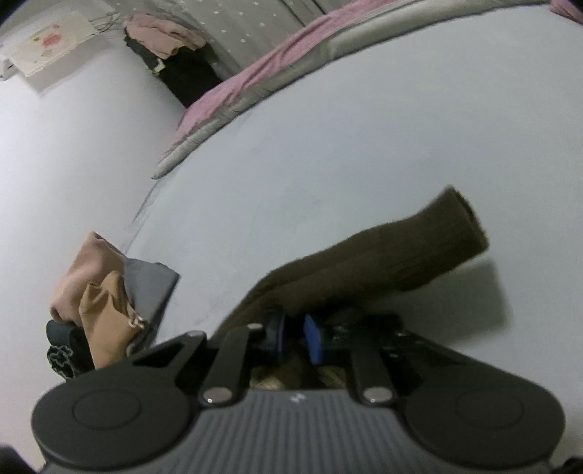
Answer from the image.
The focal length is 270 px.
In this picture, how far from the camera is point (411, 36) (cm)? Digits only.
44.2
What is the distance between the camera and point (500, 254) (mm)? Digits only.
150
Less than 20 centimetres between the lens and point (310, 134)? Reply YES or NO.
NO
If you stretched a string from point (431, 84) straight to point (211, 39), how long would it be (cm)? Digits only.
220.5
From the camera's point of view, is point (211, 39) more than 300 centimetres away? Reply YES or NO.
NO
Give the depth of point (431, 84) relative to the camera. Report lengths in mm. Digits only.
298
